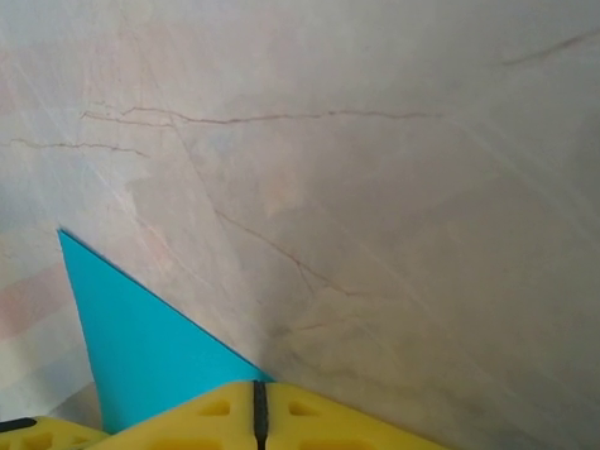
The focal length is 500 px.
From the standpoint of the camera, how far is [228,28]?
0.213ft

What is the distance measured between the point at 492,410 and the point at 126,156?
0.241ft

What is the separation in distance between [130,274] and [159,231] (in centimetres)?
2.2

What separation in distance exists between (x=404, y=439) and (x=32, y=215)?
119mm

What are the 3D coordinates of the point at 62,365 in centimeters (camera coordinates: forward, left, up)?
(17.9, 8.9, -5.3)

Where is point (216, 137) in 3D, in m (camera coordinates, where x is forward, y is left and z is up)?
(0.075, 0.013, 0.013)

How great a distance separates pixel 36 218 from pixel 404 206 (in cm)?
11.8

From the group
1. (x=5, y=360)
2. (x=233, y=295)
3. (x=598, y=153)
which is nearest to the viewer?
(x=598, y=153)

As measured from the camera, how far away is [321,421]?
0.07m

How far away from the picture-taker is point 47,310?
16.4 cm

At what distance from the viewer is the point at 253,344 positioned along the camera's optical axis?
0.09 metres

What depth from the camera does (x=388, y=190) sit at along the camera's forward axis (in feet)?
0.20

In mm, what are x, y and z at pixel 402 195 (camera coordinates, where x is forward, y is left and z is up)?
(59, -12, 3)

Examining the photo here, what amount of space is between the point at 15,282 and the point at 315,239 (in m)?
0.15

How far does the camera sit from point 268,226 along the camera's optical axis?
0.247 feet

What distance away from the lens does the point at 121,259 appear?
4.38 inches

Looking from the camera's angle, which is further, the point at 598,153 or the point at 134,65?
the point at 134,65

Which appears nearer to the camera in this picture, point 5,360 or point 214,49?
point 214,49

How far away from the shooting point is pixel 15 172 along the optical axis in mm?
134

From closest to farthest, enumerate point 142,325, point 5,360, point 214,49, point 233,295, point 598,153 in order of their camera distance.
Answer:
point 598,153, point 214,49, point 233,295, point 142,325, point 5,360

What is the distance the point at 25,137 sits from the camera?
4.72 inches

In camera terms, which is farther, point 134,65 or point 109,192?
point 109,192
